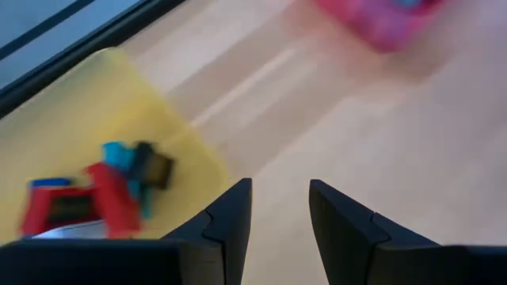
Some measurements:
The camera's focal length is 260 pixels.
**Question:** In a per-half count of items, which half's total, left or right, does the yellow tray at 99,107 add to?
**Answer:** left

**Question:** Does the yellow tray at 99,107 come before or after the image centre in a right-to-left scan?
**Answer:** after

